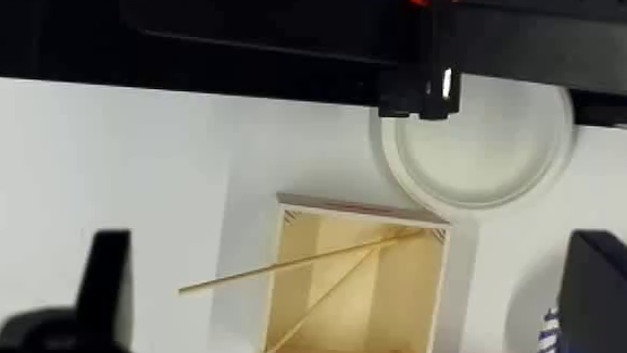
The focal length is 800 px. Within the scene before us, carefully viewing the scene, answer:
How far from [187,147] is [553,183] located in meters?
0.30

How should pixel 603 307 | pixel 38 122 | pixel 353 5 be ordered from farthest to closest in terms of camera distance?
pixel 38 122, pixel 353 5, pixel 603 307

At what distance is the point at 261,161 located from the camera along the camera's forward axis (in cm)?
65.8

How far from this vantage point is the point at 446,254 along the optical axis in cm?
64.8

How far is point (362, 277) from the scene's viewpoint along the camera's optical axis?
2.224 ft

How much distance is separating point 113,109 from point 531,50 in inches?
12.53

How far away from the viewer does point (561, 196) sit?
0.69 meters

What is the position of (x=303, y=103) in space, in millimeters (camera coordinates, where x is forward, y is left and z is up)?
(660, 9, 60)

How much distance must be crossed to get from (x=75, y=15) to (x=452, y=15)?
77.7 cm

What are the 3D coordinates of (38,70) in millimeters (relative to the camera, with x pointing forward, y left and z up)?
(1161, 416, 162)

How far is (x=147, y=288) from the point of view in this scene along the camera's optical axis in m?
0.66

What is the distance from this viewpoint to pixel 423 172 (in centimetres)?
67.0

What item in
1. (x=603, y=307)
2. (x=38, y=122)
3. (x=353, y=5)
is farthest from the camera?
(x=38, y=122)

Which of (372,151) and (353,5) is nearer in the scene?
(353,5)

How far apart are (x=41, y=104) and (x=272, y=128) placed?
7.50 inches

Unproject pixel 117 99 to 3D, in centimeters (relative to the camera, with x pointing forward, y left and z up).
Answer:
(63.7, 16.0, 6.3)

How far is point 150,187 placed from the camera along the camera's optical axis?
649 millimetres

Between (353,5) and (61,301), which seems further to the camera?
(61,301)

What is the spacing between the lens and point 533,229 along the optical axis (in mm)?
691

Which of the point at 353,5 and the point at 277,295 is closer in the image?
the point at 353,5

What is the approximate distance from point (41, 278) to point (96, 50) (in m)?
0.60

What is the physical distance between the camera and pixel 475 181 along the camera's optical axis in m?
0.68

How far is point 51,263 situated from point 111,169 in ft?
0.31
